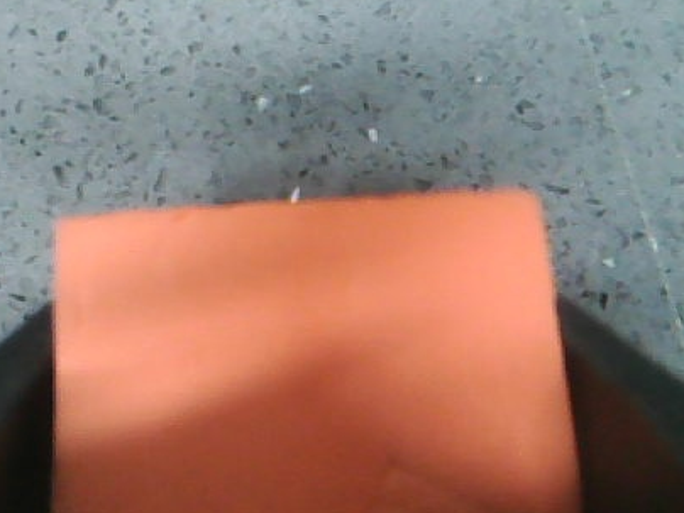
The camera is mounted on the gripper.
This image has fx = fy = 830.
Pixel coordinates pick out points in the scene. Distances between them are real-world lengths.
Question: how far the point at (x=620, y=437) from the point at (x=456, y=500)
Tell me briefly.
Answer: It's about 0.019 m.

Question: Would you say the point at (x=295, y=173) is behind the point at (x=456, y=500), depth-wise, from the camera's view? Yes or no?
Answer: yes

Question: closer one? the point at (x=349, y=153) / the point at (x=620, y=437)
Tell me briefly.
Answer: The point at (x=620, y=437) is closer to the camera.

Question: Camera distance of the point at (x=369, y=478)? Tell me briefly.
Answer: It's roughly 0.094 m from the lens.

Question: Estimate how far from the lens the point at (x=356, y=302) is. Tell me briefly.
Answer: 0.097 m.

Question: How much distance lies between the point at (x=356, y=302) and the point at (x=349, y=153), point to point? Tell me briefly.
Answer: approx 0.073 m

